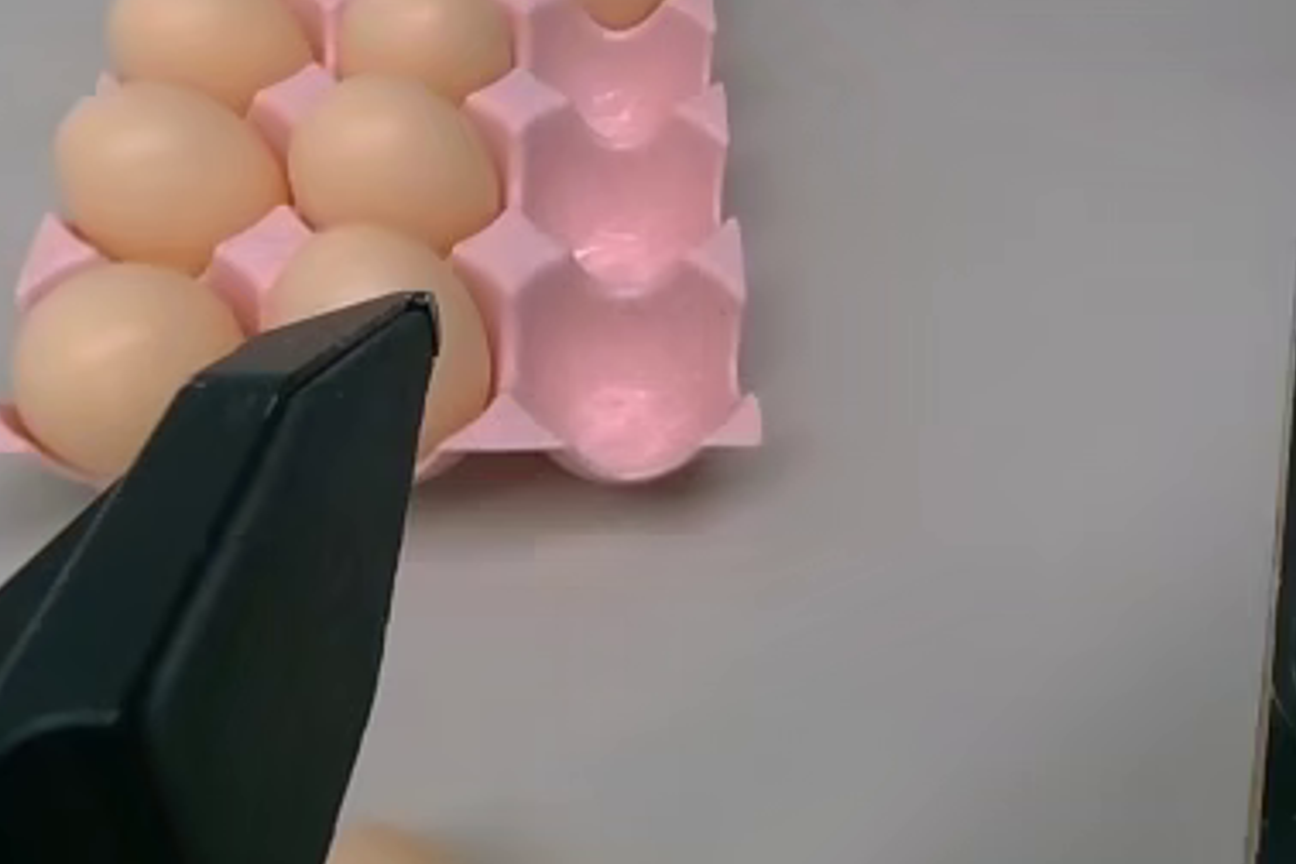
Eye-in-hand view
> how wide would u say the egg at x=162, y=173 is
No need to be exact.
0.03 m
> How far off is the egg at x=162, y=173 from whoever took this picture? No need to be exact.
0.25 m
